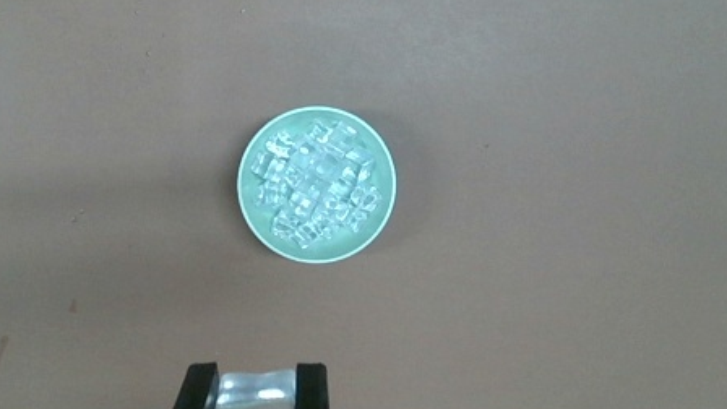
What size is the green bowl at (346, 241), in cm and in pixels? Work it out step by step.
Real span: about 13.6 cm
Edges: (261, 240), (372, 129)
Span in pixels = sqrt((372 - 261)^2 + (240 - 129)^2) = 157 px
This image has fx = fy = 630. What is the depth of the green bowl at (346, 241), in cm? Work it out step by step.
Depth = focal length * real span / span in pixels = 630 * 13.6 / 157 = 54.6 cm
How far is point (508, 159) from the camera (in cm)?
58.2
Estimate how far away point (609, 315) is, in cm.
60.0
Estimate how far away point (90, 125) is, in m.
0.580
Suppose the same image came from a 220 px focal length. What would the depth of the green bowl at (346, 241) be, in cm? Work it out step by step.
Depth = focal length * real span / span in pixels = 220 * 13.6 / 157 = 19.1 cm
